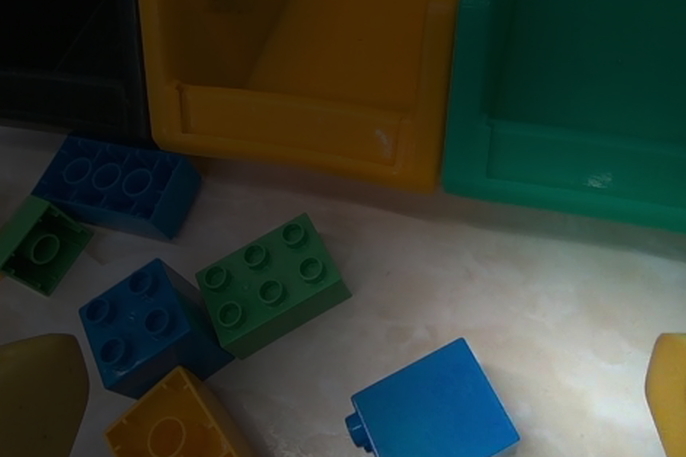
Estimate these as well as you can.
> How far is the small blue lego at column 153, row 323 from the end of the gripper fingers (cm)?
About 11.8 centimeters
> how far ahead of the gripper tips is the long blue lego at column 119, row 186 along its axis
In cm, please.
About 14.3 centimeters
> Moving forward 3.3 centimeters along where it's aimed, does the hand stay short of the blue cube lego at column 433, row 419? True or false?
True
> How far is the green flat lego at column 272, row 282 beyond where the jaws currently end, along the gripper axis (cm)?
About 9.5 centimeters
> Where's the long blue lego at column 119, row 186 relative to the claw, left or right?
Left
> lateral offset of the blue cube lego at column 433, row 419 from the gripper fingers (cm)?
Right 1.9 centimeters
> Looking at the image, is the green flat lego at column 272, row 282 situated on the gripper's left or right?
Left
